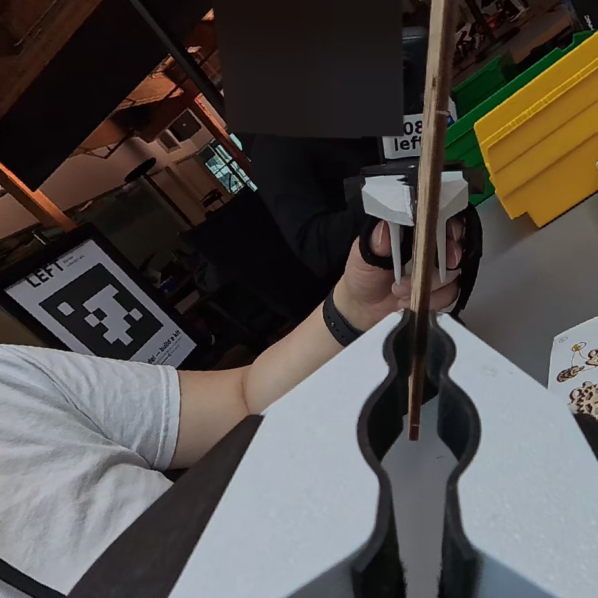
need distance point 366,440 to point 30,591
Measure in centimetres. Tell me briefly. Measured point to point, point 366,440 and point 30,591 are 37.2 cm apart.
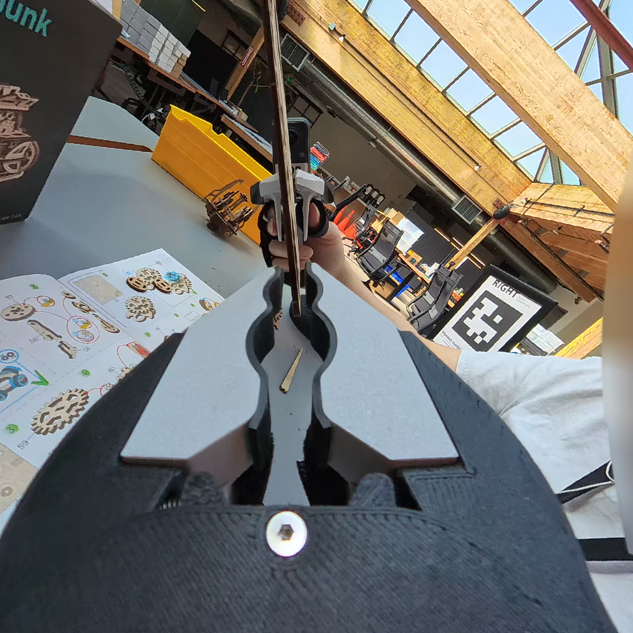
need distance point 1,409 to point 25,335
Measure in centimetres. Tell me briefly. Measured point to point, point 1,409 and point 25,335 are 4.5 cm apart.
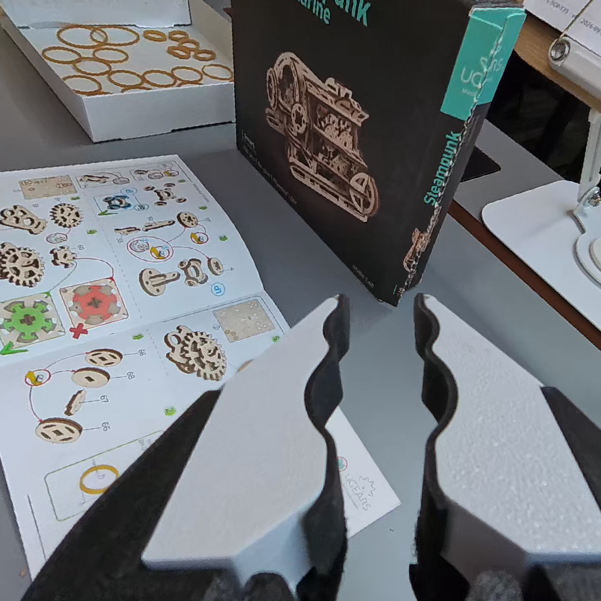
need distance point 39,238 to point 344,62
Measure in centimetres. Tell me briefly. Measured point to point, point 39,238 and point 344,62 are 19.4 cm apart.
